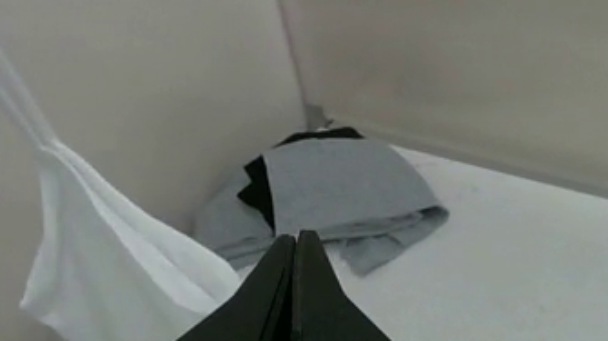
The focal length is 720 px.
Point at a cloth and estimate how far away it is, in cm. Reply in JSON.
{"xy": [347, 187], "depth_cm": 94.4}
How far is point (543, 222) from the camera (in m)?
0.890
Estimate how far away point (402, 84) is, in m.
1.066
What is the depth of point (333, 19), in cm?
107.6
